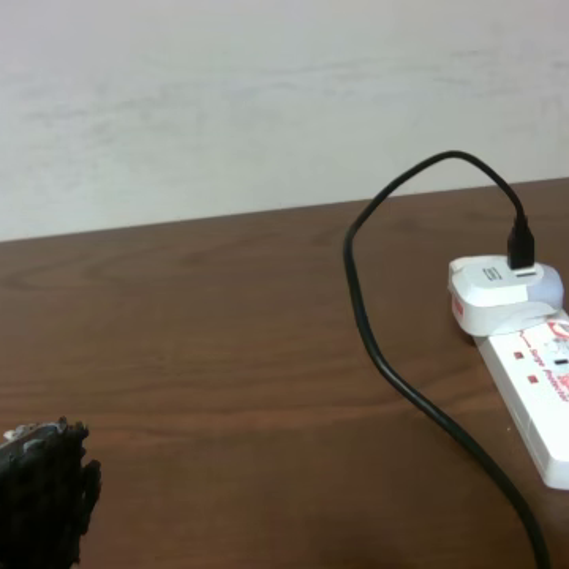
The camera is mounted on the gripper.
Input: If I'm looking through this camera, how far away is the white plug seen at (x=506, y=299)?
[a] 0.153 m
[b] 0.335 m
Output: [b] 0.335 m
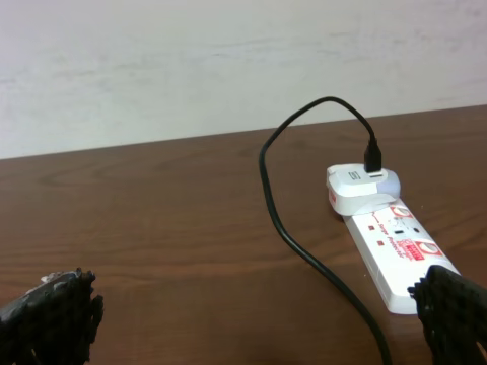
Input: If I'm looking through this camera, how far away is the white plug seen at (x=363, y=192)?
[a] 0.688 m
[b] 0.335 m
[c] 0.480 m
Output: [b] 0.335 m
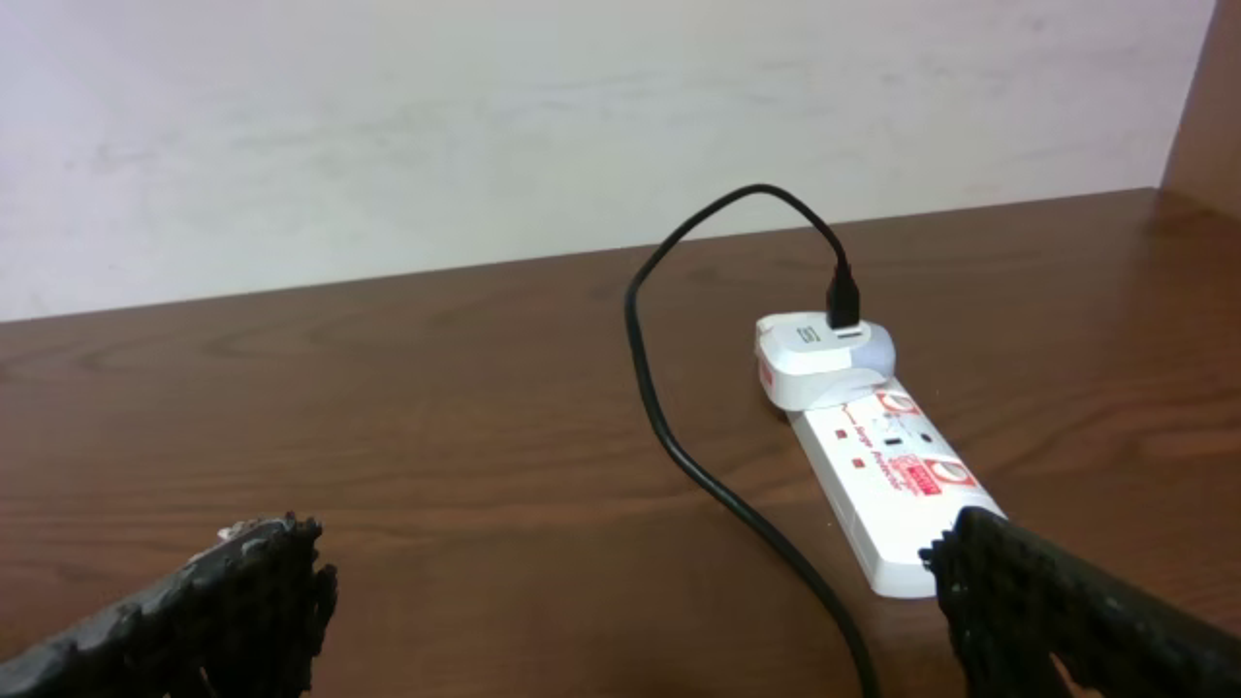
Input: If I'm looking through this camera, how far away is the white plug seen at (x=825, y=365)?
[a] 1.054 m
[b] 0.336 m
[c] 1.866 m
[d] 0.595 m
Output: [b] 0.336 m
